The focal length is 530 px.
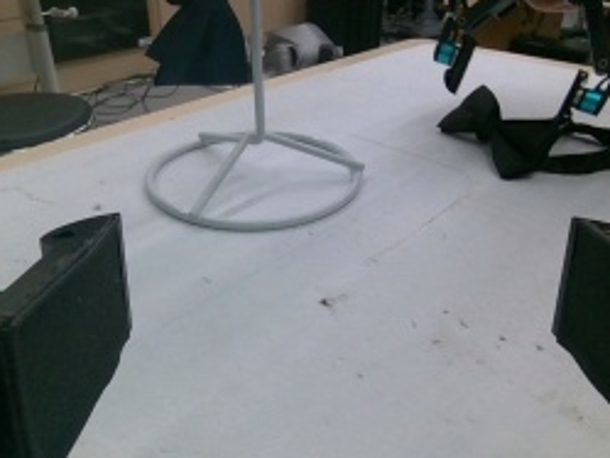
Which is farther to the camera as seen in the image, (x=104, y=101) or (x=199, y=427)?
(x=104, y=101)

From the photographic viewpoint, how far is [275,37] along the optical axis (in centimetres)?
247.8

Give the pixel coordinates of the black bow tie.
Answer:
[508, 138]

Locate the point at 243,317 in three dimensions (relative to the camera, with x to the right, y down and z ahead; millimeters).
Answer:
(-26, 38, 229)

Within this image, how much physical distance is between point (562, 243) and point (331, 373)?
0.156 meters

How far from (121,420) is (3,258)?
0.427 feet

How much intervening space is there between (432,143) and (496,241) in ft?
0.443

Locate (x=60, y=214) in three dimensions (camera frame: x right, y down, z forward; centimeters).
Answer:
(-14.0, -0.8, 30.0)

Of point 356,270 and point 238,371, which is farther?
point 356,270

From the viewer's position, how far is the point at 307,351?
21.2cm

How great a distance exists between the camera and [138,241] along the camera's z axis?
278mm

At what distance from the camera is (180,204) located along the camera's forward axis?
313 millimetres

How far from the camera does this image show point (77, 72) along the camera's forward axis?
2.473 metres

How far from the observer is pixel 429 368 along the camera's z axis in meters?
0.206

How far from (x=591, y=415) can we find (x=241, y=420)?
0.401 feet

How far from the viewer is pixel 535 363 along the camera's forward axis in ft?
0.687

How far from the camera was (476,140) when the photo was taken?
40.3 centimetres

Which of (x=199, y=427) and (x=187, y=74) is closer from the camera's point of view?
(x=199, y=427)
